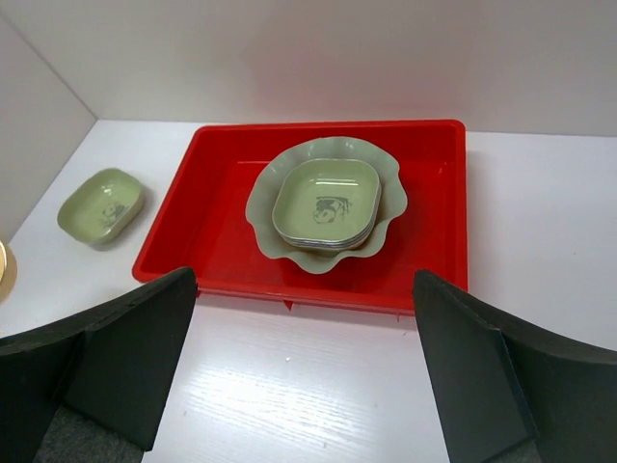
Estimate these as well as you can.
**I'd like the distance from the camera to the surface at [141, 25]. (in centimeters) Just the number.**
59.9

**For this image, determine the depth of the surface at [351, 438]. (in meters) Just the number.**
0.423

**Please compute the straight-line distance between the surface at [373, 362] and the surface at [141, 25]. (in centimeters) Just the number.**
61.7

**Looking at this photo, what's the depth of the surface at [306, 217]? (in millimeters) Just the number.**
554

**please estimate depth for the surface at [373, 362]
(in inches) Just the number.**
18.2

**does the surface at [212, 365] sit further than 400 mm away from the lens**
Yep

